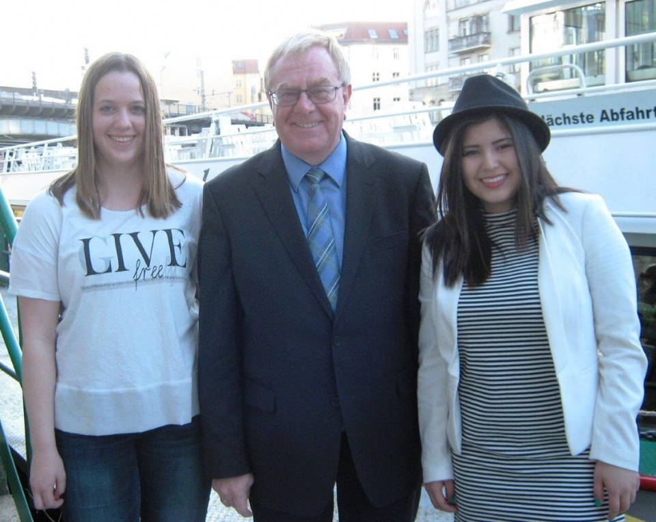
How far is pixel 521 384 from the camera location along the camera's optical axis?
1590 mm

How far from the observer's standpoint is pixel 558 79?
22.0 feet

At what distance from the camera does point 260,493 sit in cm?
185

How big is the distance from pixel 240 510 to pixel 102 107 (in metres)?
1.16

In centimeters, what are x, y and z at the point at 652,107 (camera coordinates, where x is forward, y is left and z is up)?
(450, -222, 105)

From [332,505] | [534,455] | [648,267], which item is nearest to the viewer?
[534,455]

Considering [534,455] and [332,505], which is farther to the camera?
[332,505]

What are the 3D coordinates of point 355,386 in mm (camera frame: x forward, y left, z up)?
(1773, -75, -337)

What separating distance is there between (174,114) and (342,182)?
4272 cm

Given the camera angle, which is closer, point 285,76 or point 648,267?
point 285,76

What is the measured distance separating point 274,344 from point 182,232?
397 mm

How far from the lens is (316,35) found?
5.85 feet

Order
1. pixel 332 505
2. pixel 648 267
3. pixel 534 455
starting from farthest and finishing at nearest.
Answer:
1. pixel 648 267
2. pixel 332 505
3. pixel 534 455

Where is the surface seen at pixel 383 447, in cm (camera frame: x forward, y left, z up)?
(183, -15, -52)

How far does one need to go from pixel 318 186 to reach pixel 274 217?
0.15 meters

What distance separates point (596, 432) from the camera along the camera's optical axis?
1.53 meters

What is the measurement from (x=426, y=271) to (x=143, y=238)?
0.76m

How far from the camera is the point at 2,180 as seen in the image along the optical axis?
16.8 metres

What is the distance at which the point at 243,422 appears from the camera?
1.84 meters

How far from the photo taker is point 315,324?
5.73 ft

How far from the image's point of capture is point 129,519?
1.84m

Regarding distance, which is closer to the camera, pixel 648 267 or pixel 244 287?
pixel 244 287

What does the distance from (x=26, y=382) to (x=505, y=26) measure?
41.9 m
